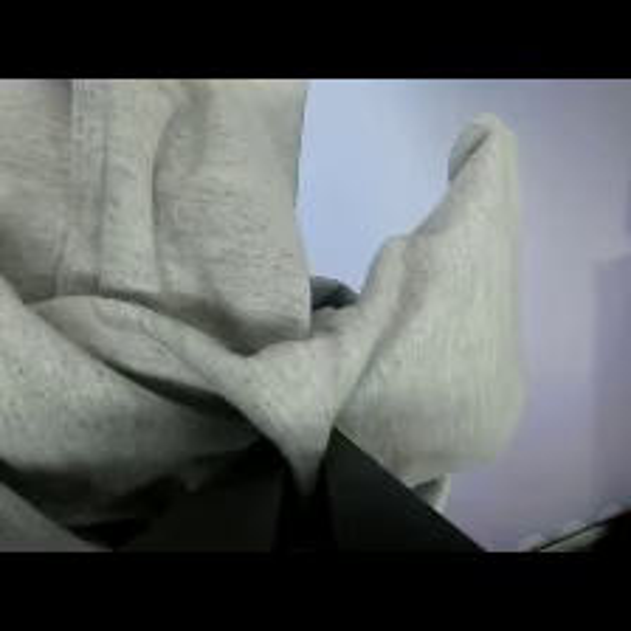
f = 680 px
Taking depth into account, what's the distance between pixel (x=356, y=207) and pixel (x=319, y=198)?
A. 2.6 cm B. 1.6 cm
-> A
What distance separates pixel (x=356, y=207) from the camera?
A. 26.7 cm B. 39.5 cm
-> B
How far is pixel (x=553, y=325) from me, looking through this camera?
A. 51.1 cm B. 26.5 cm C. 7.1 cm D. 13.8 cm
-> A
Tell me the distance from the viewpoint to pixel (x=319, y=198).
A. 38.1 cm B. 17.5 cm
-> A
